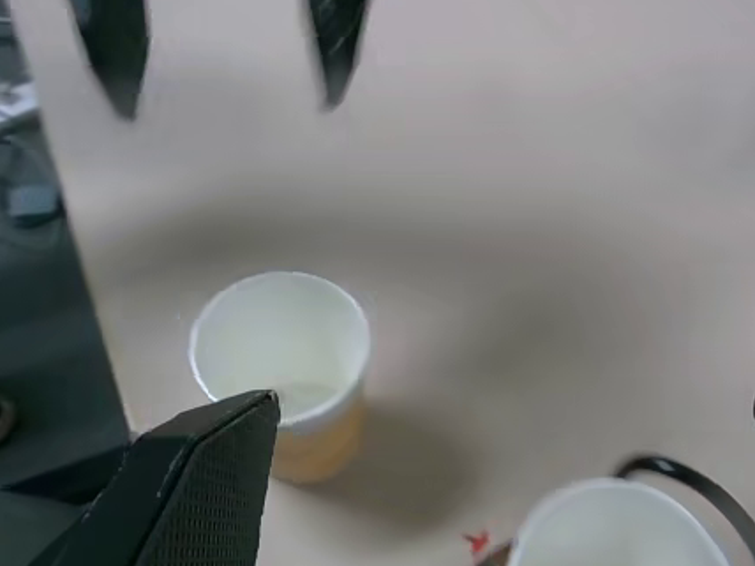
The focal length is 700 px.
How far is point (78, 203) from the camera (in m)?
0.429
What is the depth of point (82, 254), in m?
0.410
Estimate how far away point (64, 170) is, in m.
0.443
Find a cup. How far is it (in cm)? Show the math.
Location: (283, 330)
Edges: (230, 286), (359, 440)
Size in the image = sqrt((359 - 230)**2 + (440 - 286)**2) = 201 px
Actual size ~ 9.4 cm
Distance = focal length * actual size / size in the image = 700 * 9.4 / 201 = 32.7 cm
